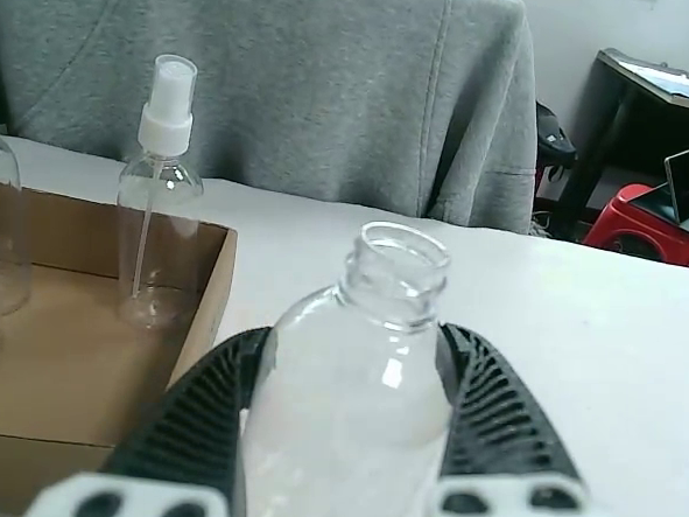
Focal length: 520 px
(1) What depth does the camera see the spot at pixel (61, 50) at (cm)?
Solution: 46.5 centimeters.
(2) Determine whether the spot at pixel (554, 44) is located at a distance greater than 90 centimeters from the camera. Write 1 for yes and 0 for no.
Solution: 1
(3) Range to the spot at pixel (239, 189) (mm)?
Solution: 520 millimeters.
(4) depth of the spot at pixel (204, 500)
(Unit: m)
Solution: 0.074 meters.
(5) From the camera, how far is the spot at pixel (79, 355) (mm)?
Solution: 308 millimeters.
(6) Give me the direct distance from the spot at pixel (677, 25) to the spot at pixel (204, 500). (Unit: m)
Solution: 2.541 meters.
